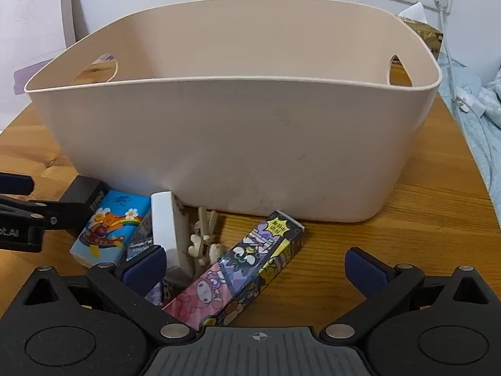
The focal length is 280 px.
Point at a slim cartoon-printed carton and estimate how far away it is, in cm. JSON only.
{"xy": [221, 294], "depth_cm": 14.7}
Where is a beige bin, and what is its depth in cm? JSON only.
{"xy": [248, 104], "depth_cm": 12.0}
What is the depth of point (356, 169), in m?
0.145
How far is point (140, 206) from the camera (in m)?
0.194
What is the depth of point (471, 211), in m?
0.199
